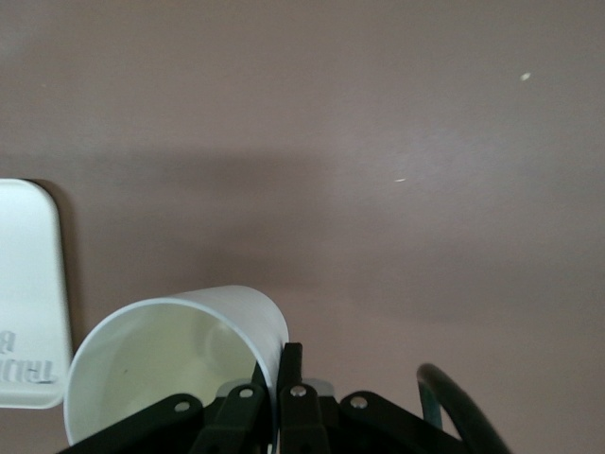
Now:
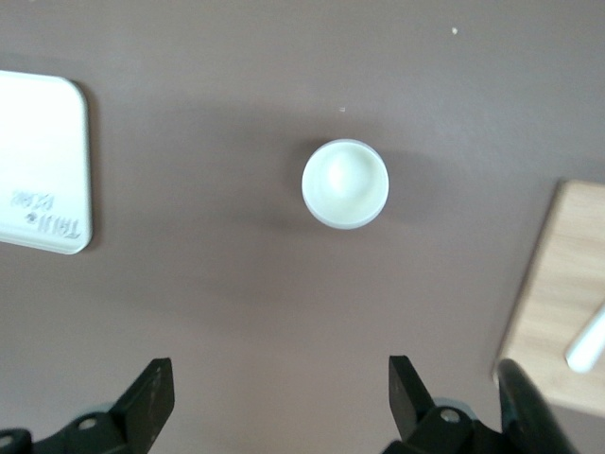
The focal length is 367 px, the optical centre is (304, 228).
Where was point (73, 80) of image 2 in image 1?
[33, 180]
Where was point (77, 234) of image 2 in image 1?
[54, 377]
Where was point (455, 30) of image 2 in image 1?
[526, 76]
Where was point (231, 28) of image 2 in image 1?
[246, 96]
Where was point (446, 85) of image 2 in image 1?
[523, 139]
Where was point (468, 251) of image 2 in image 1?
[572, 329]
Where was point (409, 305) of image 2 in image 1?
[508, 404]
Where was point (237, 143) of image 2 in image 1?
[267, 235]
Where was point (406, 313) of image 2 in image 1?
[505, 415]
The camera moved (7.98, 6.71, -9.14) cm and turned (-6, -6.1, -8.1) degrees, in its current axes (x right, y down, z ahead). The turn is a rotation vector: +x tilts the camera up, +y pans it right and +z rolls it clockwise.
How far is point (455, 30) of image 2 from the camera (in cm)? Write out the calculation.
Match in image 1: (526, 76)
Lens distortion: small
With the camera's turn undone = (526, 76) rotated by (6, 6.1, 8.1) degrees = (622, 55)
Parallax in x = 622 - 455 = 167 px
Pixels from centre = 622 - 304 = 318 px
Depth = (focal length · move right - pixels from centre · move ahead) / parallax = (367 · 7.98 - 318 · (-9.14)) / 167 = (2928.66 - (-2906.52)) / 167 = 5835.18 / 167 = 34.9 cm
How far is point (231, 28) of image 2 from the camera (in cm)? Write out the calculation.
Match in image 1: (246, 96)
Lens distortion: small
With the camera's turn undone = (246, 96) rotated by (6, 6.1, 8.1) degrees = (306, 48)
Parallax in x = 306 - 231 = 75 px
Pixels from centre = 306 - 304 = 2 px
Depth = (focal length · move right - pixels from centre · move ahead) / parallax = (367 · 7.98 - 2 · (-9.14)) / 75 = (2928.66 - (-18.28)) / 75 = 2946.94 / 75 = 39.3 cm
